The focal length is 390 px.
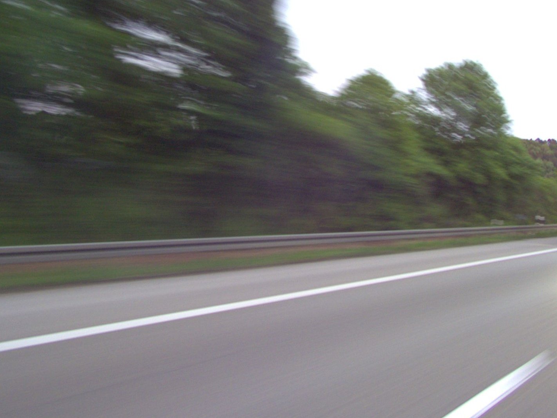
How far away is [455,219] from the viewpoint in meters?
25.0

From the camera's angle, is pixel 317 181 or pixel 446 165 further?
pixel 446 165

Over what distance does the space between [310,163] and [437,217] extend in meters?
9.95

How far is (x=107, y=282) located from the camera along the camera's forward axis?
26.1ft

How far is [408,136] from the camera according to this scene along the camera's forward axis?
73.2ft

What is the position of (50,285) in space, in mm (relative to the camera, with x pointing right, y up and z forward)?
(-4340, -1410, 7537)

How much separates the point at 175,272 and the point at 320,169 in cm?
1012

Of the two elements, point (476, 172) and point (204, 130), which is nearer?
point (204, 130)

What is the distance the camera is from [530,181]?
3421 cm

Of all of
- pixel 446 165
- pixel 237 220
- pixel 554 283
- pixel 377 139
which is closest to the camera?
pixel 554 283

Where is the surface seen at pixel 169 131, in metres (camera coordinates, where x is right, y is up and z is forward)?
(-4.29, 2.95, 15.56)

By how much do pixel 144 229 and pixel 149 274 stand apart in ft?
14.2

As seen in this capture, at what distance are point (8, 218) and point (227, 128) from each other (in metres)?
7.48

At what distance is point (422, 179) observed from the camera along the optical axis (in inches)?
906

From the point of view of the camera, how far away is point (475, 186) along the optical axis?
2781 cm

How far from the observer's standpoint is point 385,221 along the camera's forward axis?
801 inches

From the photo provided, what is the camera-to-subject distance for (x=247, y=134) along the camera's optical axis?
15212 millimetres

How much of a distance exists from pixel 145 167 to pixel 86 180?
183 cm

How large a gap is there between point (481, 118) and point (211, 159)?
19991 millimetres

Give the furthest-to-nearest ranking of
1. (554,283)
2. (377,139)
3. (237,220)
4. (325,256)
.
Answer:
(377,139) > (237,220) > (325,256) > (554,283)

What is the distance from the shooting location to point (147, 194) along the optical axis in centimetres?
1278

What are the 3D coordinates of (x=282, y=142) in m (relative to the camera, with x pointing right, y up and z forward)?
(0.16, 2.74, 16.74)

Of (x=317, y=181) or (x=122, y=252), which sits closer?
(x=122, y=252)
